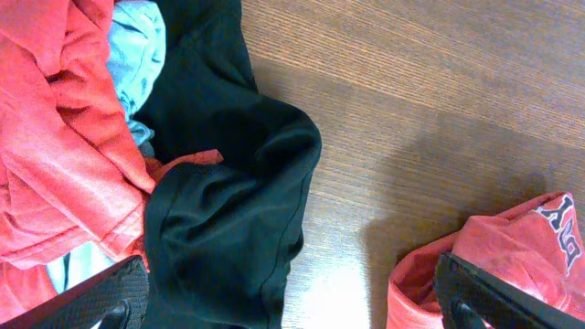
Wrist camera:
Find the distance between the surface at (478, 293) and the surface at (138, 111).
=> roughly 0.217 meters
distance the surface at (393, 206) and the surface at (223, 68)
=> roughly 0.193 meters
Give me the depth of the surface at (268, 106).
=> roughly 0.227 meters
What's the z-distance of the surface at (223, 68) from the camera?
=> roughly 0.217 meters
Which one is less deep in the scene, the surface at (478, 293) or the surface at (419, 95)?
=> the surface at (478, 293)
